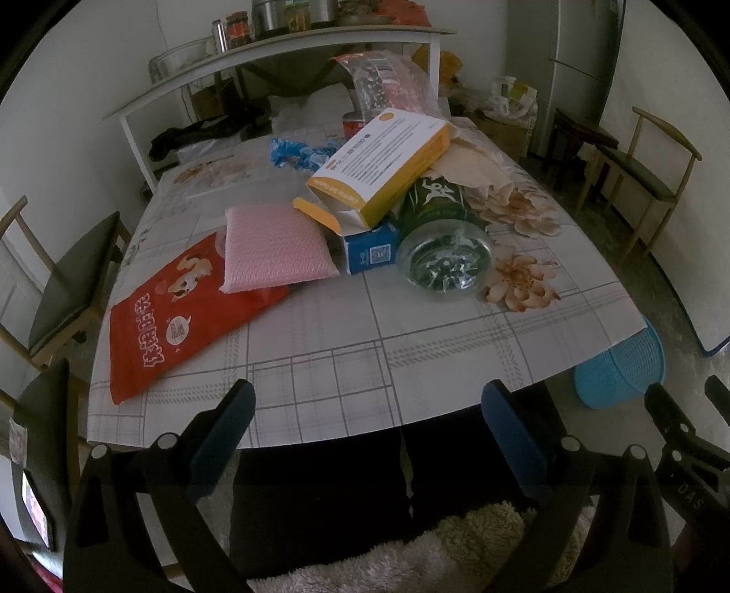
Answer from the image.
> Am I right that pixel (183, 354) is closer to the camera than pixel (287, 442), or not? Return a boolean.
False
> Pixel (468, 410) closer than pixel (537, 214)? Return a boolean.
True
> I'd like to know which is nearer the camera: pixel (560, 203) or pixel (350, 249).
pixel (350, 249)
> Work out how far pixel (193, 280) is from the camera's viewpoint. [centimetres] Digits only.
23
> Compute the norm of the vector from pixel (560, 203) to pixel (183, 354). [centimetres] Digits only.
154
